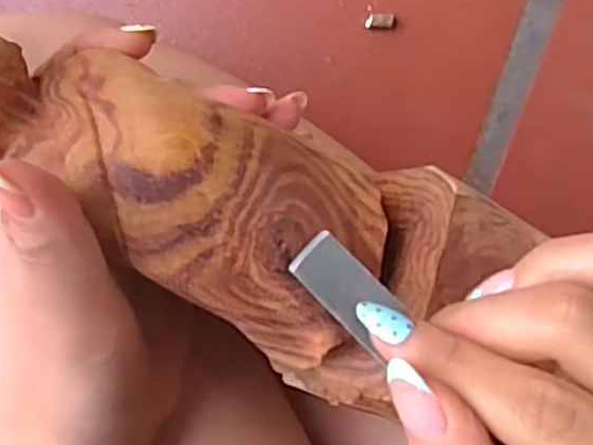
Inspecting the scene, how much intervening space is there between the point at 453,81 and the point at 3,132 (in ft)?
0.916

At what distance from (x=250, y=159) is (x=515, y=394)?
0.291ft

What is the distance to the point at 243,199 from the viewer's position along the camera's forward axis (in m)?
0.184

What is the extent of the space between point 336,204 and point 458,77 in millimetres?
212

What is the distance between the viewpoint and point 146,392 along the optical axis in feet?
0.741

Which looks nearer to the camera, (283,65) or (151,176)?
(151,176)

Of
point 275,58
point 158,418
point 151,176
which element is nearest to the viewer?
point 151,176

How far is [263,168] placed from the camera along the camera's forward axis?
0.622 feet

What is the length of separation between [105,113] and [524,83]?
11.36 inches

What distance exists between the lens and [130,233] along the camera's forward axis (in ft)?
0.588

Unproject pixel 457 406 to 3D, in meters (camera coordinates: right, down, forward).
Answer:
(0.036, 0.041, 0.159)

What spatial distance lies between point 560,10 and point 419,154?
117 millimetres

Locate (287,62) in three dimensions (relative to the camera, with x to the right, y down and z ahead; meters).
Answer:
(-0.005, -0.095, 0.390)

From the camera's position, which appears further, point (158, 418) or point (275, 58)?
point (275, 58)

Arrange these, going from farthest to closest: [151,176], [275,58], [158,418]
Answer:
1. [275,58]
2. [158,418]
3. [151,176]

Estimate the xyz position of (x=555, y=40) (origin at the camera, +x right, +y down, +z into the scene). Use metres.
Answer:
(0.151, -0.107, 0.388)

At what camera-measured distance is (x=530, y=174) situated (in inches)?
15.46

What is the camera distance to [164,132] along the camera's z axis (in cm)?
17.6

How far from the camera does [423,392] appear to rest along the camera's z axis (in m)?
0.159

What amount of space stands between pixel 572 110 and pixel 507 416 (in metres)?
0.278

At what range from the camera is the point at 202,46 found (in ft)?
1.275

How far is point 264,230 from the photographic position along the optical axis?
0.190 meters
